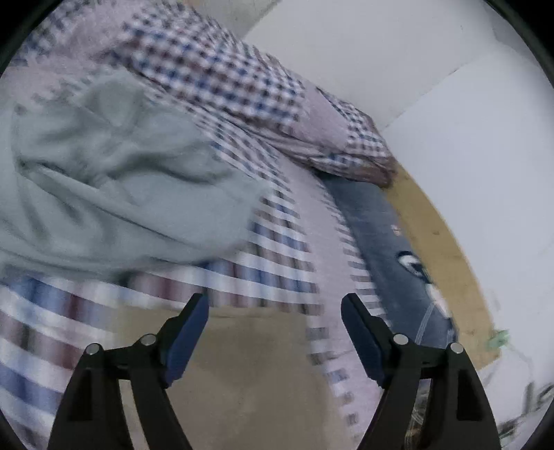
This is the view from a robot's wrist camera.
Camera distance of the point at [392, 242]? A rough figure will do.

729 millimeters

Need the farther of the point at [307, 109] and the point at [141, 136] from the camera.

The point at [307, 109]

Quick one: the point at [420, 114] nearer the lens than the point at [448, 172]?

No

Tell me how far into the scene the point at [364, 182] sits, measured from the camera. A rough figure will do.

942 millimeters

Camera distance of the point at [374, 171]? A rough figure will do.

893 millimeters

need distance the point at [448, 172] to the point at [420, 114]
A rough figure will do.

508 millimeters

